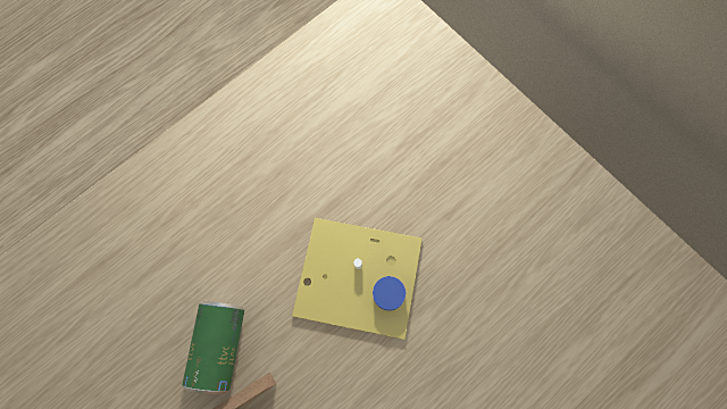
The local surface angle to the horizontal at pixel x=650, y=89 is 90 deg.
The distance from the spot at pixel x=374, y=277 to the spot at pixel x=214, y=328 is 0.244m.
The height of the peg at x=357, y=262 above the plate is 0.026m.
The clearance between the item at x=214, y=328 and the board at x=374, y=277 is 0.070m.
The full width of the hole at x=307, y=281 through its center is 0.013m.
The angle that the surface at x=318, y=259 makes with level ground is 0 deg.
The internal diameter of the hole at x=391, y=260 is 0.015m.
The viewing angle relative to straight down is 16 deg.
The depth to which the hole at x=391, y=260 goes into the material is 0.003m.
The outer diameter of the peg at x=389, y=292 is 0.049m.
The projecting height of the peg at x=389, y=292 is 0.024m.
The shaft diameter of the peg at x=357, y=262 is 0.012m.
